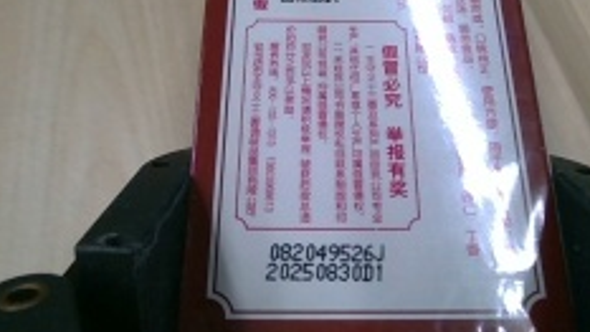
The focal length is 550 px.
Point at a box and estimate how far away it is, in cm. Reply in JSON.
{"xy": [376, 242], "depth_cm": 7.5}
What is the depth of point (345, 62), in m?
0.083
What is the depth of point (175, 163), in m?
0.084
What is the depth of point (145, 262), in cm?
6.4
